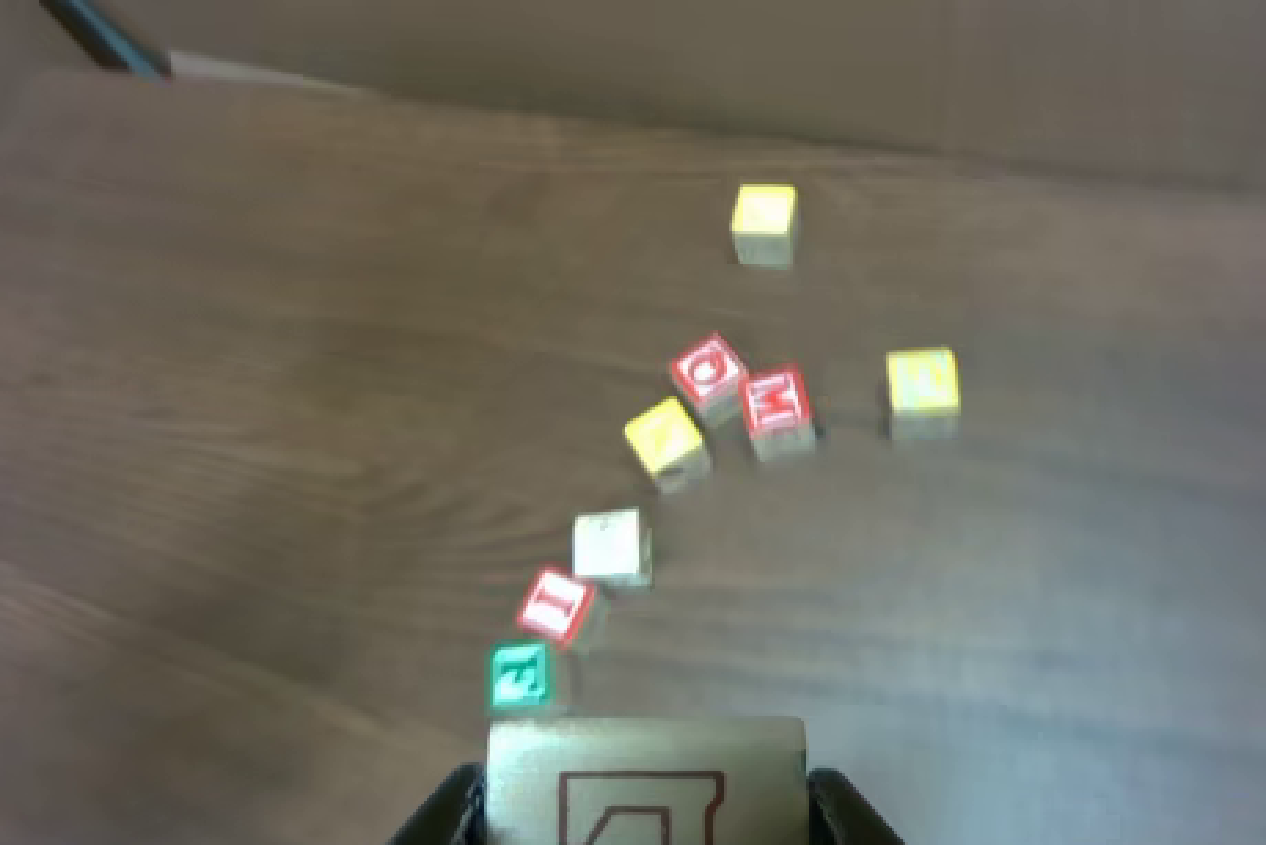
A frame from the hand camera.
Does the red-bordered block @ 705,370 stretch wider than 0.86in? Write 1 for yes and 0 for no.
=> 1
